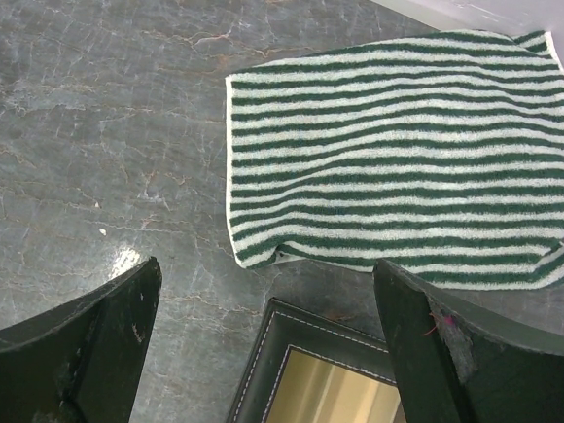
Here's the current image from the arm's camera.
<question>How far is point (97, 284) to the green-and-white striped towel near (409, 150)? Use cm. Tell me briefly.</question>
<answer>I'd say 32.1 cm.</answer>
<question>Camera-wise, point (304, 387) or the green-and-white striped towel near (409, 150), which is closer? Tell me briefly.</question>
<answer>Point (304, 387).</answer>
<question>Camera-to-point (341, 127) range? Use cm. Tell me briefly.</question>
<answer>37.9 cm.</answer>
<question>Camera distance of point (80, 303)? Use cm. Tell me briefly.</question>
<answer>Maybe 9.8 cm.</answer>
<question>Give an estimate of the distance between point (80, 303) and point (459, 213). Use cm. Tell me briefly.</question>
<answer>Straight line: 33.2 cm.</answer>
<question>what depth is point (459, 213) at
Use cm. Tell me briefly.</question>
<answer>35.0 cm or so.</answer>
